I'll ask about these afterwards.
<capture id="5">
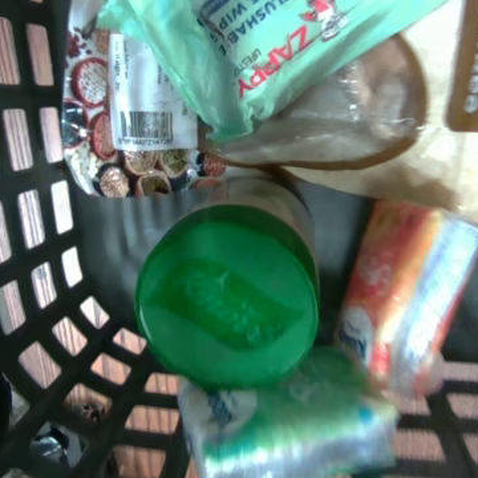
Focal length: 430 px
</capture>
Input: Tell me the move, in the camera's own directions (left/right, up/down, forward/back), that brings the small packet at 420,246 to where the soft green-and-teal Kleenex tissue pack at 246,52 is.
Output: left 67 mm / up 68 mm / back 14 mm
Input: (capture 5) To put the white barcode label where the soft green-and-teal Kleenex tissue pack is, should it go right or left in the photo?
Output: right
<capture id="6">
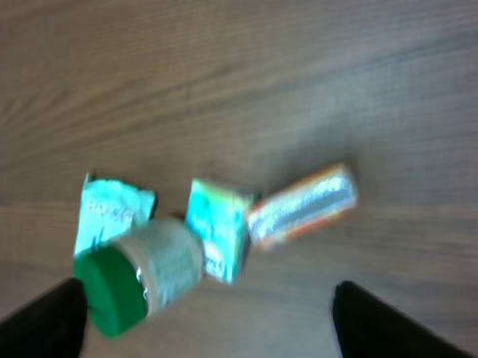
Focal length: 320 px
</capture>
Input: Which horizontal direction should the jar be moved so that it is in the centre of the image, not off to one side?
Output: right
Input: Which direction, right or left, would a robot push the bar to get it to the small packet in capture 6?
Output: left
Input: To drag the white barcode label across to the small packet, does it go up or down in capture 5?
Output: down
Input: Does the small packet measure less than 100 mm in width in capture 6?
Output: yep
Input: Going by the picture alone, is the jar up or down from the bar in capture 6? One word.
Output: down
